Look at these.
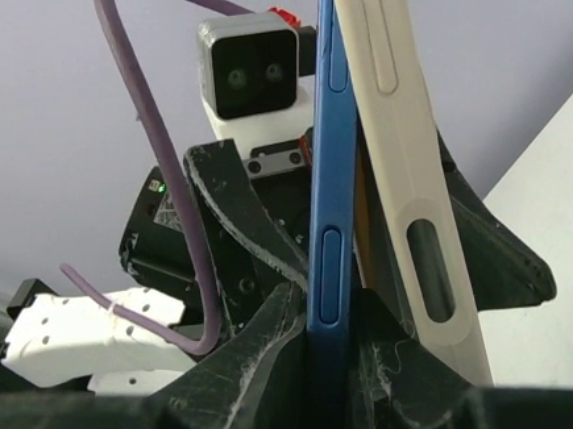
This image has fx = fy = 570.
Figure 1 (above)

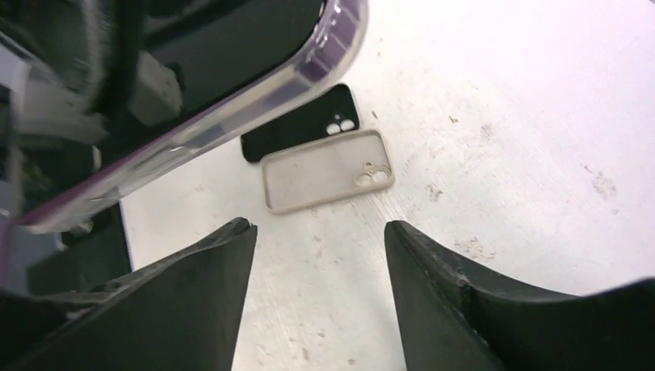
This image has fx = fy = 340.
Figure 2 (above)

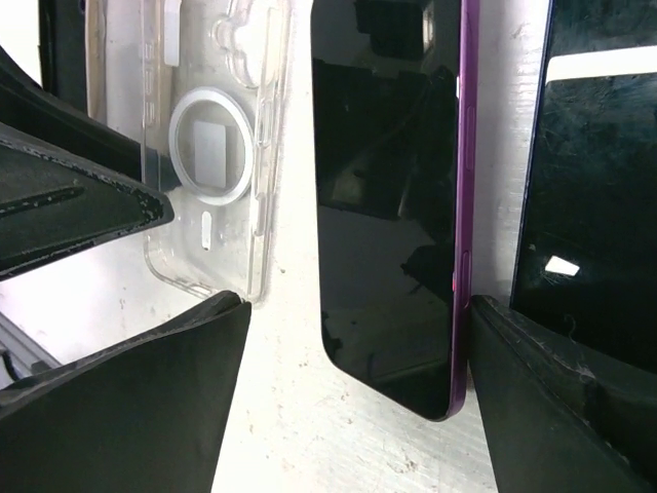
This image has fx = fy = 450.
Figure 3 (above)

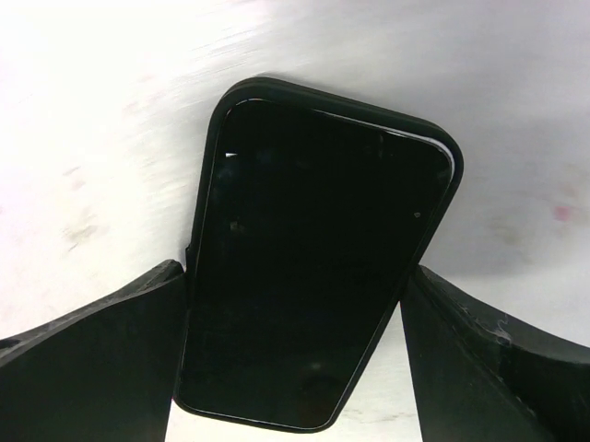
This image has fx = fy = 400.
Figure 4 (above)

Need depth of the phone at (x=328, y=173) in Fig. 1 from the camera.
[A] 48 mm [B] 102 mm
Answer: [B]
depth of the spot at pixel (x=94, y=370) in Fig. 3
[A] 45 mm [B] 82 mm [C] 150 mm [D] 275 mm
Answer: [B]
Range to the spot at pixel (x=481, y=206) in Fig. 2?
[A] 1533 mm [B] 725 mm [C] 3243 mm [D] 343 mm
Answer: [D]
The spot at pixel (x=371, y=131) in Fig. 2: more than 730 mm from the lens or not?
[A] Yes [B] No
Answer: [B]
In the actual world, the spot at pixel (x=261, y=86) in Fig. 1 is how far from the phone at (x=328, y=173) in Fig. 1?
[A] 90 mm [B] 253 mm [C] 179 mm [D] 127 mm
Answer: [C]
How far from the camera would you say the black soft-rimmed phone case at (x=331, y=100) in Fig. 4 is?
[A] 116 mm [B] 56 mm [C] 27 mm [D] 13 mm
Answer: [A]
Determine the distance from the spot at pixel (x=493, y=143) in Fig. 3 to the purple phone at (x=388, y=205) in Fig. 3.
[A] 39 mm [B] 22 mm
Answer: [A]
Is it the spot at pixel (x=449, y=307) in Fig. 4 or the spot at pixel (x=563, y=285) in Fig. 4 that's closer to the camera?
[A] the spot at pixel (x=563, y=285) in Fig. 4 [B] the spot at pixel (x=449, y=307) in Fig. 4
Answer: [B]
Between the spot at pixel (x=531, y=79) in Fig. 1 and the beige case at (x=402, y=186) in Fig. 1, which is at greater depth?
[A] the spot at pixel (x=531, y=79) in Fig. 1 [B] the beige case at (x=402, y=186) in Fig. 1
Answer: [A]
